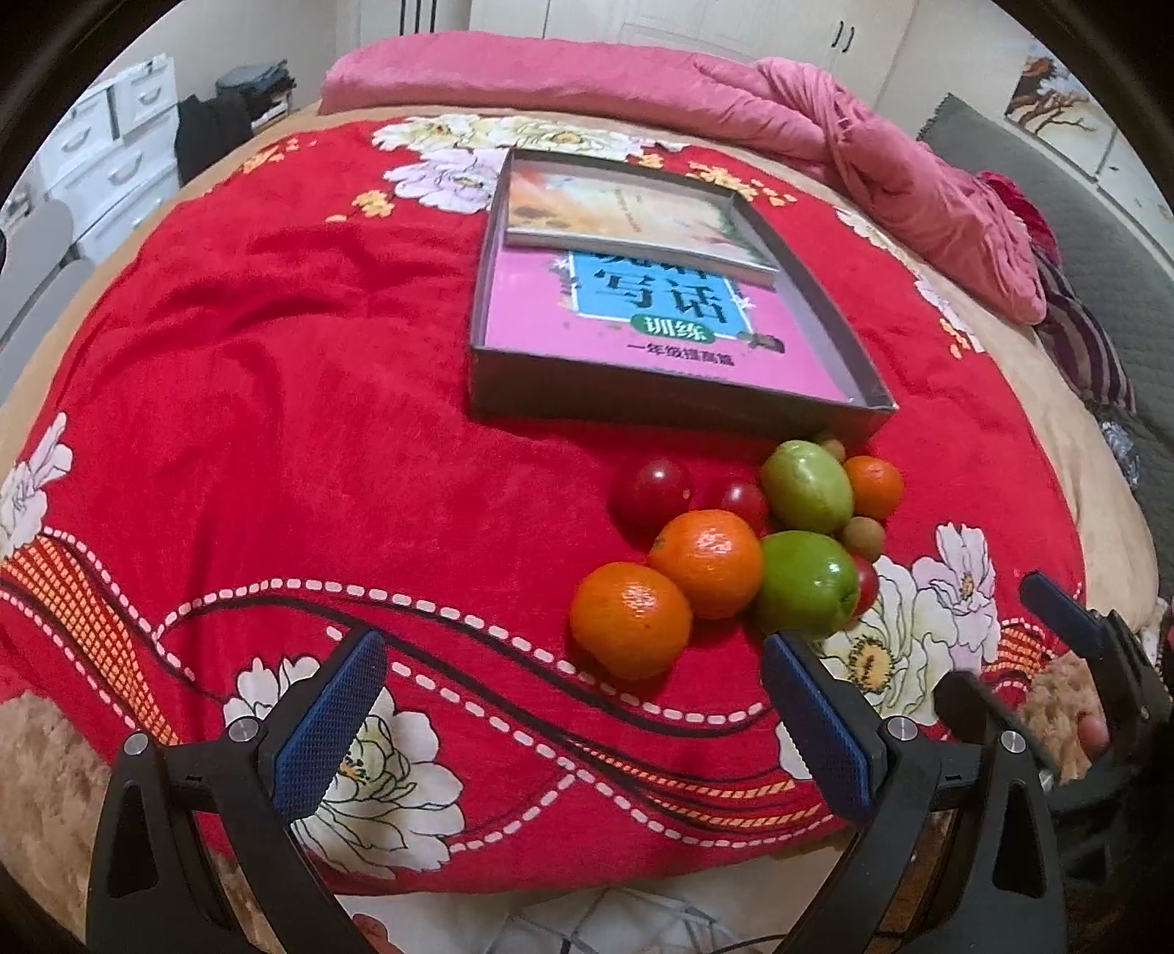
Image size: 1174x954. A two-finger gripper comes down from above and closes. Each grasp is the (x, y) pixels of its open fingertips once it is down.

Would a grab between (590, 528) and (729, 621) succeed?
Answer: No

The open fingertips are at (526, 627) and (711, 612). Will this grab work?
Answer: No

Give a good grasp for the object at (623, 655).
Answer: [[572, 553], [679, 696]]

